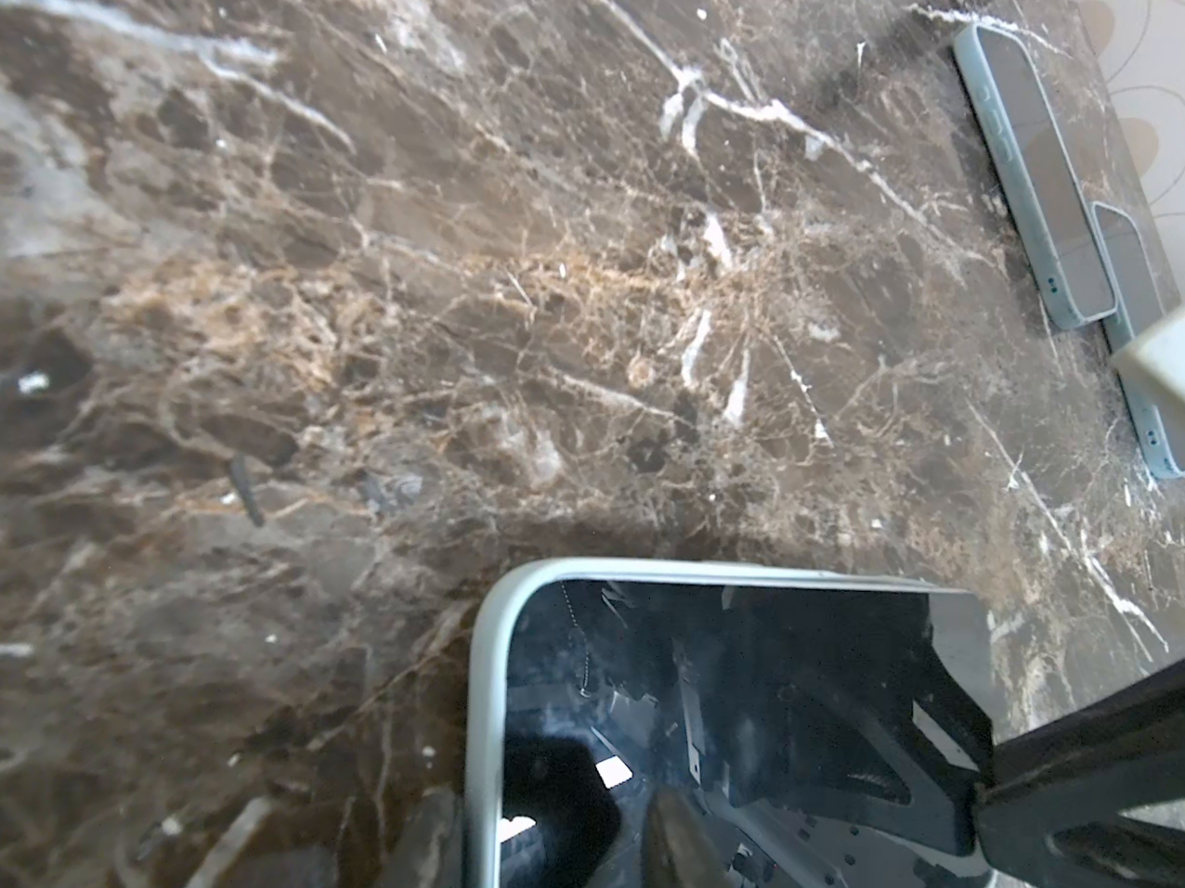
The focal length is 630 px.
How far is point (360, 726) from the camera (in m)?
0.096
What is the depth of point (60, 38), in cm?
9.5
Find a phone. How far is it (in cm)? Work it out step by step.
Pixel: (1031, 158)
Edge pixels: (981, 24), (1089, 321)
Apparent size = sqrt((1089 - 981)**2 + (321 - 24)**2) = 316 px
Physical size ~ 14.8 cm
Depth = focal length * physical size / apparent size = 630 * 14.8 / 316 = 29.5 cm
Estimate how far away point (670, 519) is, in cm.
14.0
